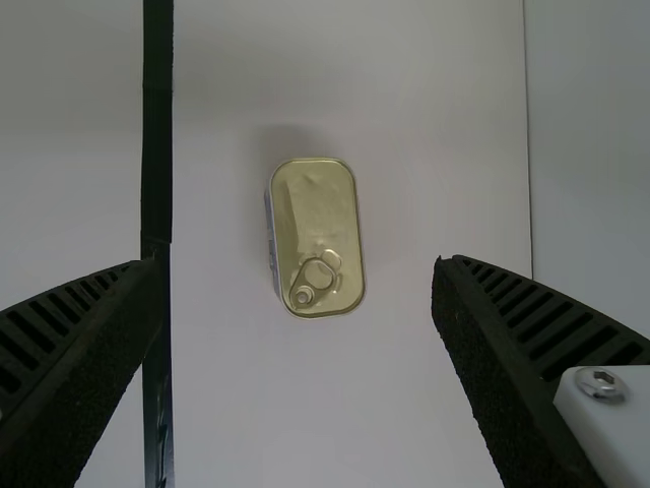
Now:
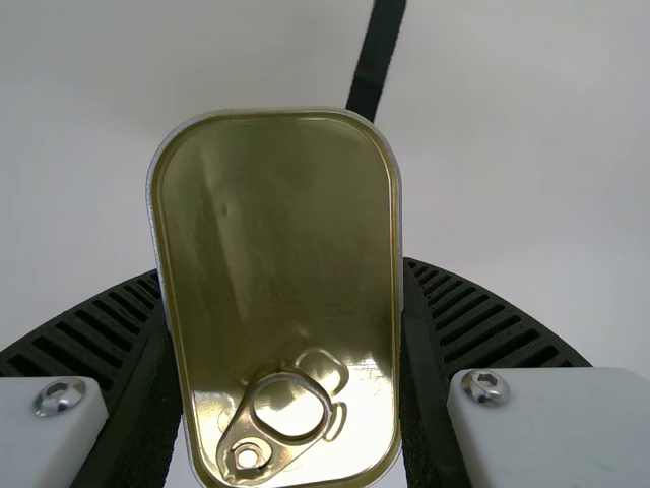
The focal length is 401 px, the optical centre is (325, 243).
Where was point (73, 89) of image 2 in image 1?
out of view
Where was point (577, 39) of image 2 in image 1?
[325, 16]
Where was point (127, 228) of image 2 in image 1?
out of view
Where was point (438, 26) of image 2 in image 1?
[204, 31]
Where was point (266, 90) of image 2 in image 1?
[65, 117]
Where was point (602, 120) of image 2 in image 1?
[367, 75]
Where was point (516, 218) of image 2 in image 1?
hidden
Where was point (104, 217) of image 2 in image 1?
out of view
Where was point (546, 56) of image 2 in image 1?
[304, 35]
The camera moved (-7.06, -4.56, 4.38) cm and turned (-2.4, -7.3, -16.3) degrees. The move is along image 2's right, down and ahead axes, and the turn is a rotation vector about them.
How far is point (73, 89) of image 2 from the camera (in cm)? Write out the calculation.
In image 1: out of view, so can't triangulate
Estimated depth ≈ 21.1 cm
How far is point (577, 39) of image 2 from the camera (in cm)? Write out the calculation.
In image 1: (325, 16)
Lens distortion: small
Corrected for the turn = (325, 16) rotated by (2.4, 7.3, 16.3) degrees = (446, 6)
Parallax in x = 446 - 577 = -131 px
Pixels from centre = 446 - 325 = 121 px
Depth = (focal length × move right - pixels from centre × move ahead) / parallax = (401 × (-7.06) - 121 × 4.38) / (-131) = (-2831.06 - 529.98) / (-131) = -3361.04 / (-131) = 25.7 cm
